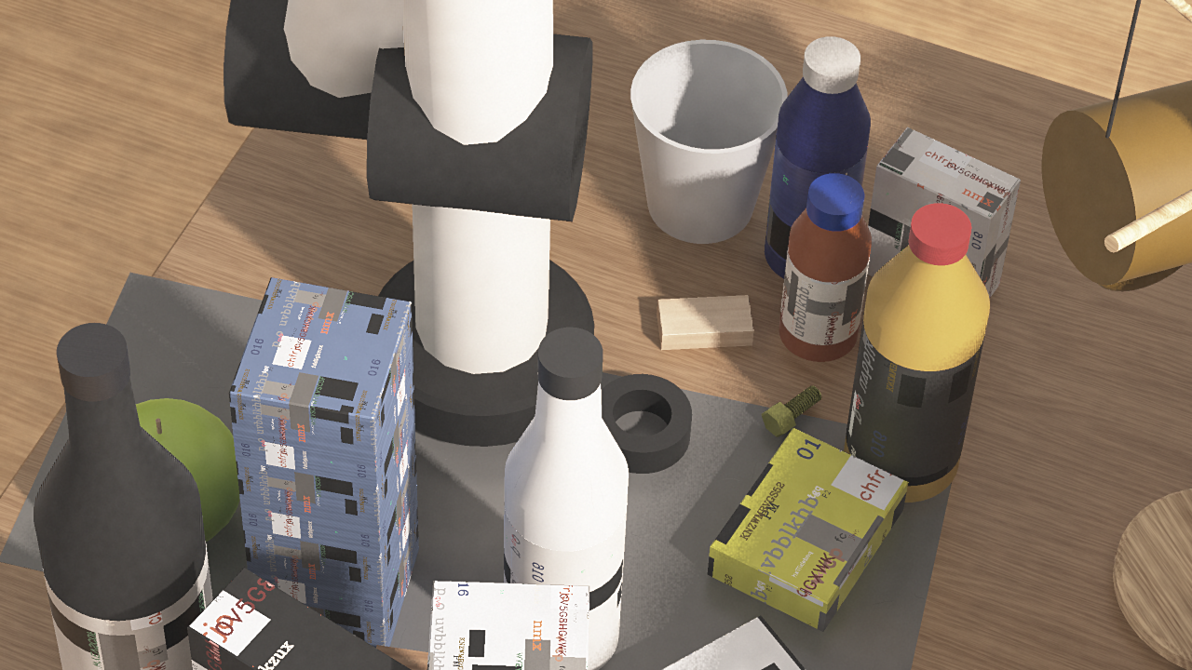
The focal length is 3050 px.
What's the distance to the bottle at (117, 523) from the camera position? I need it in centimetres. A rough figure will do. Don't use digits.

one hundred thirty-six centimetres

What's the distance to point (686, 476) from the camera position? I need it in centimetres. A rough figure will do. Don't use digits.

one hundred sixty-five centimetres

What's the distance to point (417, 321) from the camera position? I need it in centimetres. A rough figure will do. Don't use digits.

one hundred sixty-five centimetres

What's the distance to point (557, 408) from the camera position? I need it in centimetres. A rough figure will do. Don't use digits.

one hundred forty-one centimetres

What's the distance to point (814, 0) from the camera position? I need it in centimetres. A rough figure will do. Don't use digits.

three hundred seventeen centimetres

